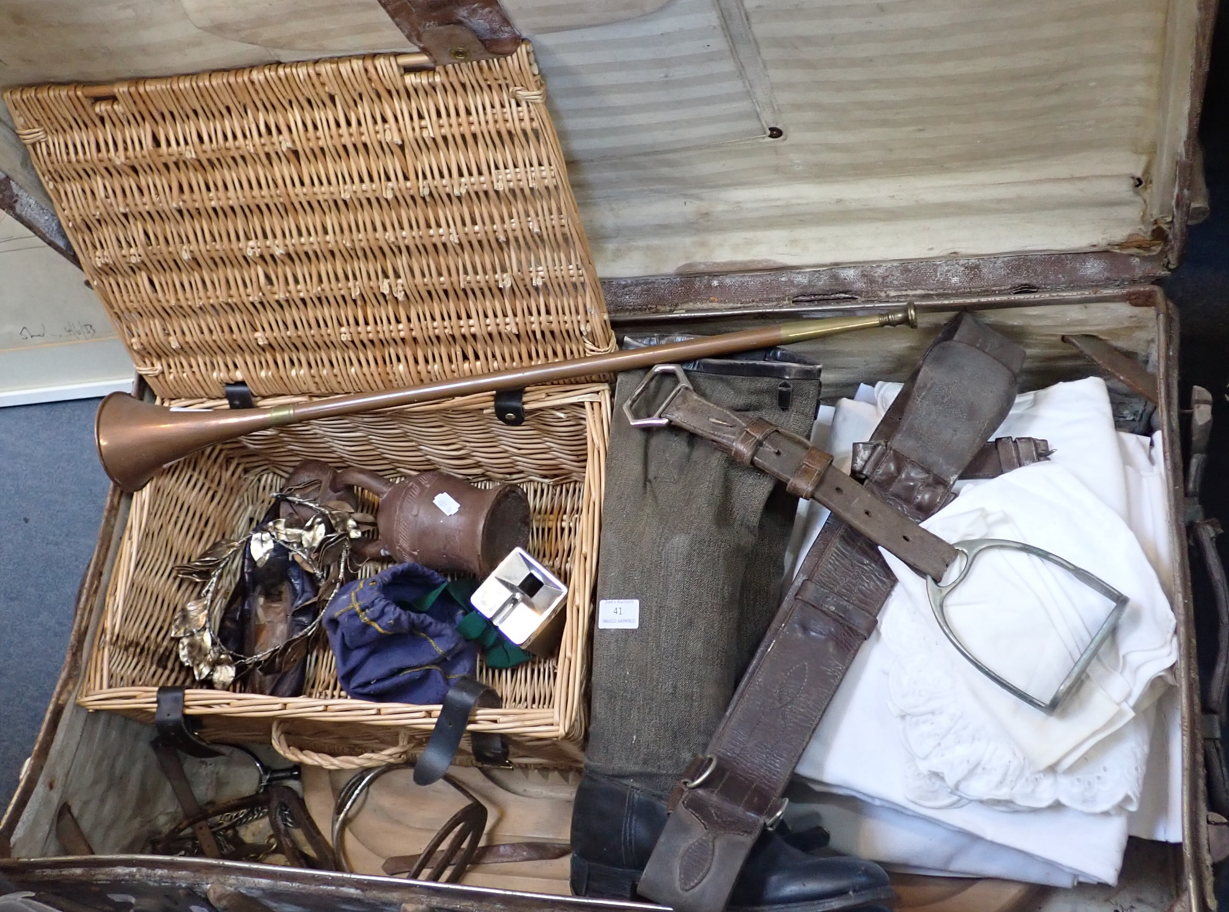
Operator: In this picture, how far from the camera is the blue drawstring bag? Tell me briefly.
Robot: The blue drawstring bag sits 114.8 centimetres from the camera.
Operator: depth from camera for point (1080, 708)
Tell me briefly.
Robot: The camera's distance to point (1080, 708) comes out to 94.5 centimetres.
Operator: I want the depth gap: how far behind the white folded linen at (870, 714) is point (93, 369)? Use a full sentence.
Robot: Behind the white folded linen at (870, 714), at a greater camera distance, sits point (93, 369), by 47.2 centimetres.
